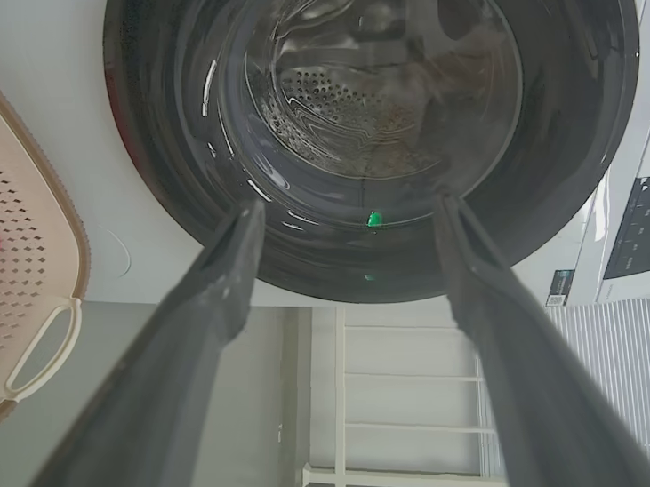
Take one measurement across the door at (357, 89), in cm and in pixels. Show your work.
Physical span ≈ 49.5 cm
Edge pixels: (108, 89), (634, 89)
Span in pixels = 634 − 108 = 526 px
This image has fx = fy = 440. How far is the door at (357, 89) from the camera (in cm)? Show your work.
Depth = focal length × physical span ÷ span in pixels = 440 × 49.5 ÷ 526 = 41.4 cm
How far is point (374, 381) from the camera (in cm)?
204.2
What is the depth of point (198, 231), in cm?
50.4
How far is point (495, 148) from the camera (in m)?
0.476
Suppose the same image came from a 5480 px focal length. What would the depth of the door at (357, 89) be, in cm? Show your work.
Depth = focal length × physical span ÷ span in pixels = 5480 × 49.5 ÷ 526 = 515.7 cm
